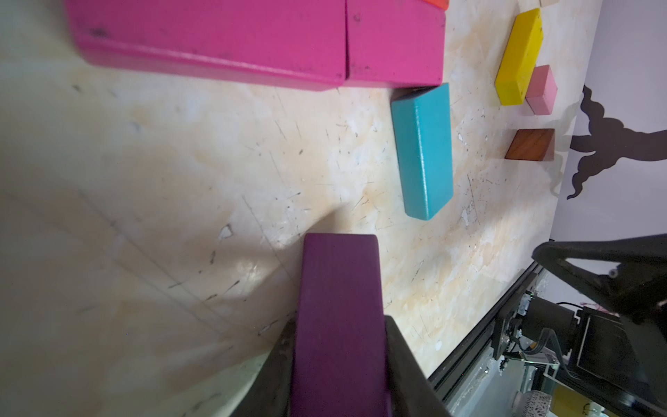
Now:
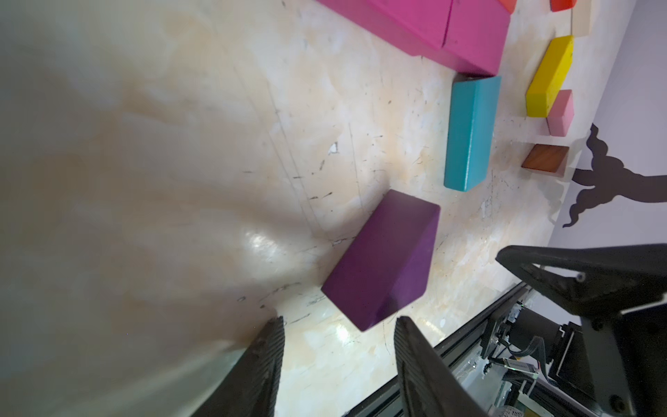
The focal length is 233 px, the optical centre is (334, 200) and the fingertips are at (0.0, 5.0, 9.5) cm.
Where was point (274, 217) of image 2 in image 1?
[153, 341]
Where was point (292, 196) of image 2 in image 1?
[174, 307]
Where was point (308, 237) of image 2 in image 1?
[216, 343]
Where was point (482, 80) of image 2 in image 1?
[422, 96]
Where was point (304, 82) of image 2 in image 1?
[150, 173]
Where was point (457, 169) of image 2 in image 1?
[414, 196]
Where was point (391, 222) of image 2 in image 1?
[319, 285]
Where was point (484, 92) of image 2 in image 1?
[427, 109]
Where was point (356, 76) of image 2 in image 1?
[238, 138]
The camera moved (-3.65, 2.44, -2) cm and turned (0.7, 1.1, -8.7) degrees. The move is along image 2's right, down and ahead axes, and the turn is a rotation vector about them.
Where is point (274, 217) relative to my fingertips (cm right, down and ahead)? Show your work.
Same point in image 1: (153, 341)
Lens distortion: small
Without the rotation = (153, 341) rotated by (-0.7, -1.1, 8.7) degrees = (124, 317)
Parallax in x = 124 - 274 = -150 px
Pixels from centre = 124 - 334 = -210 px
Depth = (focal length · move right - pixels from centre · move ahead) / parallax = (233 · (-3.65) - (-210) · (-2)) / (-150) = (-850.45 - 420) / (-150) = -1270.45 / (-150) = 8.5 cm
Right of the camera = (x - centre x) · depth / focal length = (274 - 334) · 8.5 / 233 = -2.2 cm
Down from the camera = (y - centre y) · depth / focal length = (217 - 200) · 8.5 / 233 = 0.6 cm
From the fingertips = (right, down, depth) - fingertips = (-2.2, 0.6, 8.5) - (0.0, 5.0, 9.5) = (-2.2, -4.4, -1.0) cm
Would closing now pinch that exact spot? no
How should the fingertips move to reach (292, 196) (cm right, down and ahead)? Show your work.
Same point in image 1: (174, 307)
Lens distortion: small
Without the rotation = (174, 307) rotated by (-0.7, -1.1, 8.7) degrees = (152, 286)
Parallax in x = 152 - 292 = -140 px
Pixels from centre = 152 - 334 = -182 px
Depth = (focal length · move right - pixels from centre · move ahead) / parallax = (233 · (-3.65) - (-182) · (-2)) / (-140) = (-850.45 - 364) / (-140) = -1214.45 / (-140) = 8.7 cm
Right of the camera = (x - centre x) · depth / focal length = (292 - 334) · 8.7 / 233 = -1.6 cm
Down from the camera = (y - centre y) · depth / focal length = (196 - 200) · 8.7 / 233 = -0.1 cm
From the fingertips = (right, down, depth) - fingertips = (-1.6, -0.1, 8.7) - (0.0, 5.0, 9.5) = (-1.6, -5.1, -0.8) cm
Would closing now pinch that exact spot? no
